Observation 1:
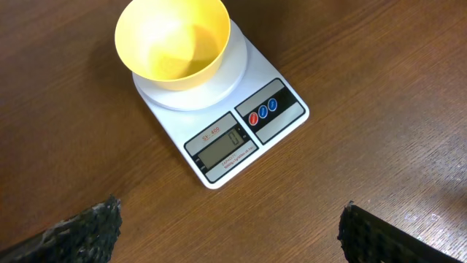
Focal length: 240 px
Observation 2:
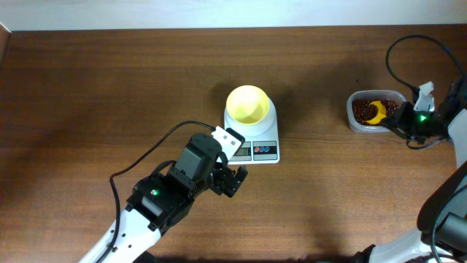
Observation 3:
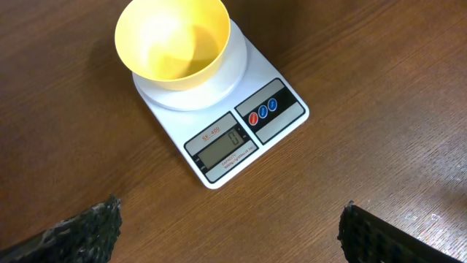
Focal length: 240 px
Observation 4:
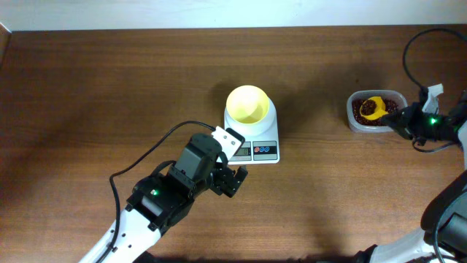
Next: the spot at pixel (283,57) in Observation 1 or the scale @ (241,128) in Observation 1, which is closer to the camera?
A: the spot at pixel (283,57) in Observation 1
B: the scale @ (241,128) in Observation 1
B
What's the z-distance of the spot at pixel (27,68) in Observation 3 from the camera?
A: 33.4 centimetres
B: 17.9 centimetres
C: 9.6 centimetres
A
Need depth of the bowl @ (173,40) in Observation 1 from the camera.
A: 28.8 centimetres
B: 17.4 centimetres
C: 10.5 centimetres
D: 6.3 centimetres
A
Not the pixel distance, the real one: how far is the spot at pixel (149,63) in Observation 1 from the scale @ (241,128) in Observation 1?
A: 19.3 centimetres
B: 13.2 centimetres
B
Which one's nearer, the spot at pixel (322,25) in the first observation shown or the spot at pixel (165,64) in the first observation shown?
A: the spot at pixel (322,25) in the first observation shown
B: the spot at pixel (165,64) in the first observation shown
B
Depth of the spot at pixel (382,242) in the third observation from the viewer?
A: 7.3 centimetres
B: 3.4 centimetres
A
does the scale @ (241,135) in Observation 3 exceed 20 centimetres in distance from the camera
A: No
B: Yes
B
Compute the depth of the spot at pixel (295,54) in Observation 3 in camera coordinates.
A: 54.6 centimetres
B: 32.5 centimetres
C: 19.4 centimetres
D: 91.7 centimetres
B
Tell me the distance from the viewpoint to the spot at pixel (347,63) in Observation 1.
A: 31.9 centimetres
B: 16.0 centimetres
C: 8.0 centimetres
A
